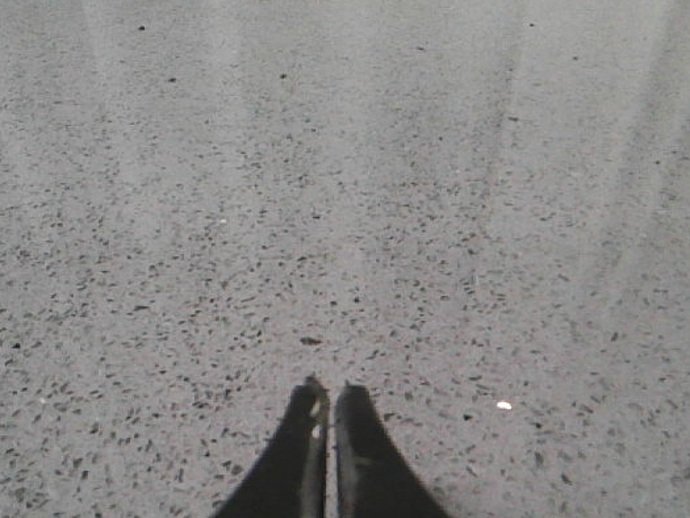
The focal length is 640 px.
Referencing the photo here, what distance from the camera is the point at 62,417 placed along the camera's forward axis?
16.6cm

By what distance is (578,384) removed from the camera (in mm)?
178

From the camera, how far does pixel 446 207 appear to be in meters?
0.25

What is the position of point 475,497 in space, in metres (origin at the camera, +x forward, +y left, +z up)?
(0.150, -0.030, -0.055)

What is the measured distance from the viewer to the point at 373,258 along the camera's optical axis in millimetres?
223

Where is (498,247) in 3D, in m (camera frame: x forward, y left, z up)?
(0.229, -0.054, 0.004)

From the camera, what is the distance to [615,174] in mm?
271

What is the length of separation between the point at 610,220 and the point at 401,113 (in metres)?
0.12

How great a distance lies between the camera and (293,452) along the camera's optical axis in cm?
8.9

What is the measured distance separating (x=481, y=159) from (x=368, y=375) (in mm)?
136

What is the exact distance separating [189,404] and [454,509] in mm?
72

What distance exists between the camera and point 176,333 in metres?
0.19

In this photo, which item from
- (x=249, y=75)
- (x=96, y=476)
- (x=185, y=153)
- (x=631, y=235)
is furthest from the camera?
(x=249, y=75)

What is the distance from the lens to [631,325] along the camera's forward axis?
0.649ft

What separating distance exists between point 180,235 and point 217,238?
0.01m

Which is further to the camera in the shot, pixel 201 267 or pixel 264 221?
pixel 264 221

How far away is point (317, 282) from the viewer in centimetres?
21.2

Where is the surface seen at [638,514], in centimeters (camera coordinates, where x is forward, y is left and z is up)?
(14.8, -6.6, -5.7)

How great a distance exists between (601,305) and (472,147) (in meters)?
0.11

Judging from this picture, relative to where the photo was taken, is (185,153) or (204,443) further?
(185,153)

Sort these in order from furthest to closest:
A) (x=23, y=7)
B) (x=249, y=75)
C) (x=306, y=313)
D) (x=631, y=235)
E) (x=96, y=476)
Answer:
(x=23, y=7) > (x=249, y=75) > (x=631, y=235) > (x=306, y=313) > (x=96, y=476)

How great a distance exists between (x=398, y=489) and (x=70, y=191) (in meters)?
0.21
